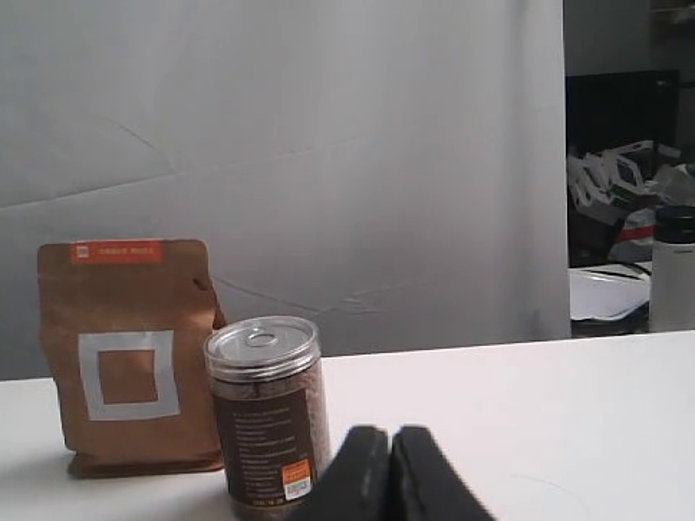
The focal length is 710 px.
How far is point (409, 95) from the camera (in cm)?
86.4
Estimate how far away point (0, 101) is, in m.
0.87
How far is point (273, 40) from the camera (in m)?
0.84
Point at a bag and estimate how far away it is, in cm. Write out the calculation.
Position in the image: (129, 309)
Edge pixels: (129, 241), (138, 473)
Size in pixels = √((138 − 129)² + (473 − 241)²) = 232 px
Actual size ≈ 18.4 cm
Depth = focal length × actual size / size in pixels = 710 × 18.4 / 232 = 56.3 cm
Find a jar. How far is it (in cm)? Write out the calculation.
Position in the image: (260, 359)
Edge pixels: (219, 428), (326, 416)
Size in pixels = √((326 − 219)² + (428 − 416)²) = 108 px
Actual size ≈ 7.2 cm
Depth = focal length × actual size / size in pixels = 710 × 7.2 / 108 = 47.3 cm
